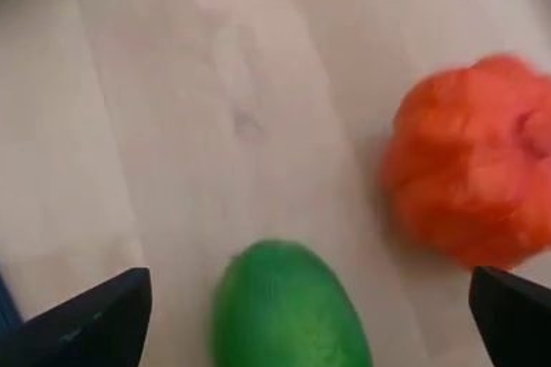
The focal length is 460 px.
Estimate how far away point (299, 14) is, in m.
0.21
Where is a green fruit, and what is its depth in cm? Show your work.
Location: (289, 344)
Endpoints: (212, 349), (368, 349)
Span in the image = 368 - 212 = 156 px
Actual span ≈ 4.3 cm
Depth = focal length · actual span / span in the image = 460 · 4.3 / 156 = 12.7 cm
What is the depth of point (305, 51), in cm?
20.4
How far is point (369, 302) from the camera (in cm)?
17.9
